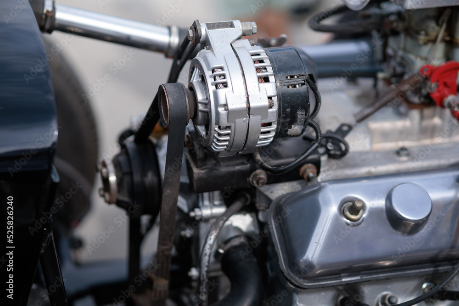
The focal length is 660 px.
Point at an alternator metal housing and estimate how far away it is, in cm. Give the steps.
Location: (232, 90)
Opposite edges: (225, 22), (241, 152)
Size in pixels = sqrt((241 - 225)^2 + (152 - 22)^2) = 131 px
True size: about 16.0 cm
Depth = focal length * true size / size in pixels = 660 * 16.0 / 131 = 80.6 cm
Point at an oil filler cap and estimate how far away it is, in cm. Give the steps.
Location: (408, 208)
Opposite edges: (405, 234), (410, 183)
Size in pixels = sqrt((410 - 405)^2 + (234 - 183)^2) = 51 px
True size: about 6.6 cm
Depth = focal length * true size / size in pixels = 660 * 6.6 / 51 = 85.4 cm
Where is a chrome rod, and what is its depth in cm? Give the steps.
Location: (116, 29)
Opposite edges: (55, 16), (178, 43)
Size in pixels = sqrt((178 - 55)^2 + (43 - 16)^2) = 126 px
True size: about 19.3 cm
Depth = focal length * true size / size in pixels = 660 * 19.3 / 126 = 101.1 cm
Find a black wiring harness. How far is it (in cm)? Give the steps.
Location: (310, 147)
Opposite edges: (277, 174), (321, 97)
Size in pixels = sqrt((321 - 277)^2 + (174 - 97)^2) = 89 px
True size: about 11.7 cm
Depth = focal length * true size / size in pixels = 660 * 11.7 / 89 = 86.8 cm
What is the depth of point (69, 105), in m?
1.236
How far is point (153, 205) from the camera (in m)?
0.969
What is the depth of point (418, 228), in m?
0.851
